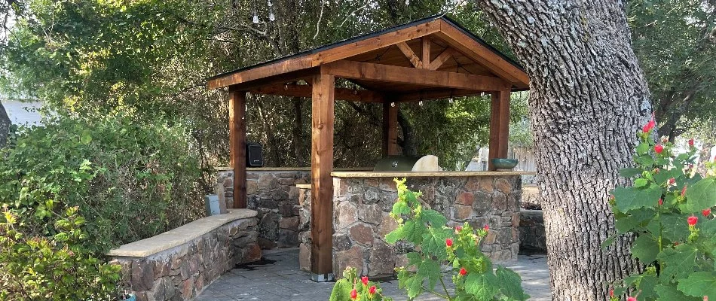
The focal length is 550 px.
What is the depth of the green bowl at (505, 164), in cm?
674.6
